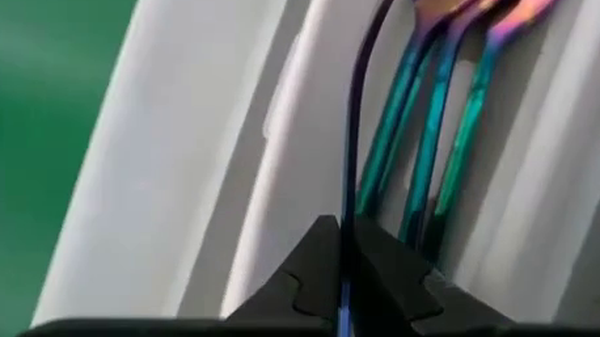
What's the z-distance of the point at (112, 260) from the camera?
about 14.7 cm

Distance of the point at (144, 99) from the lens?
about 13.7 cm

I'd like the distance from the camera to the point at (516, 211).
about 9.6 cm

Which is nearer to us in this shot, the point at (480, 160) or the point at (8, 159)?
the point at (480, 160)

Pick the farther one: the point at (102, 291) or the point at (446, 88).
the point at (102, 291)

If you measured straight from the point at (480, 160) to the point at (516, 211) with a ruler, what would you get?
about 2.3 cm

